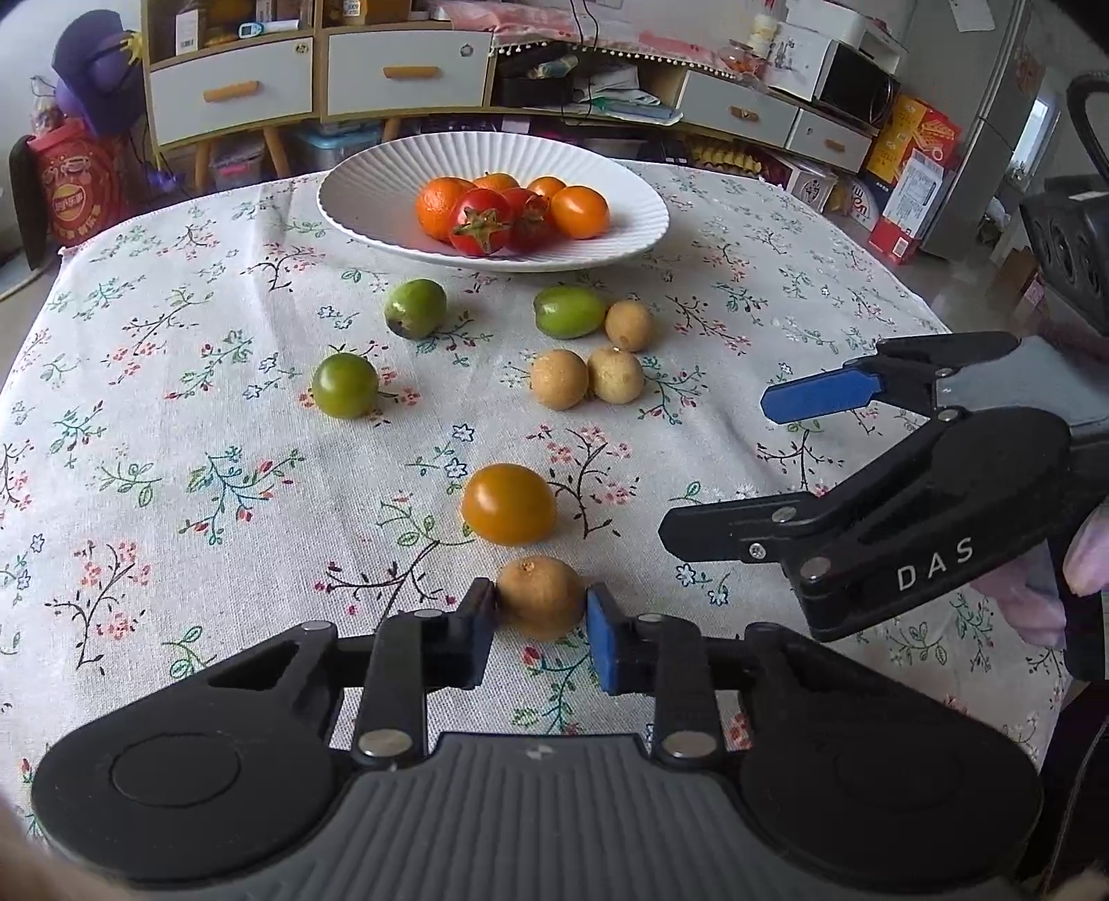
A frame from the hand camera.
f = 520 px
[request] Leaving out the nearer of the green fruit at pixel [569, 311] and the brown longan to the camera, is the green fruit at pixel [569, 311] the one left?
[reply] Yes.
[request] Suppose a laser rangefinder on the camera measures both. Which reflection returns sooner, the brown longan or the green fruit at pixel [569, 311]?
[reply] The brown longan.
[request] If you crop this photo from the top edge downward, is the brown longan the last of the two to be cut away, compared with the green fruit at pixel [569, 311]?
[reply] Yes.
